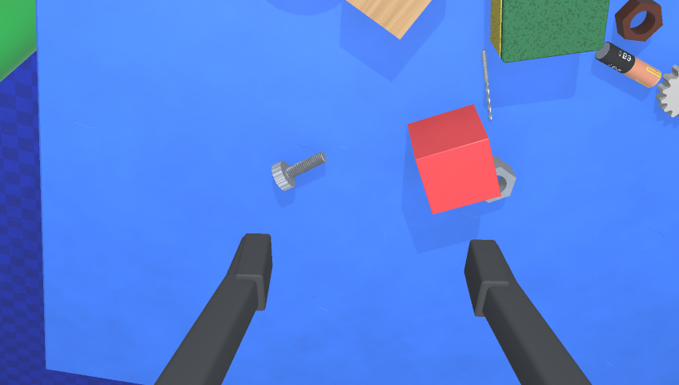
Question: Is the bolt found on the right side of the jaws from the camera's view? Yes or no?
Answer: no

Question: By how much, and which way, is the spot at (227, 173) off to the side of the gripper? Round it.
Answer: left: 0.11 m

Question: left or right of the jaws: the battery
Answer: right

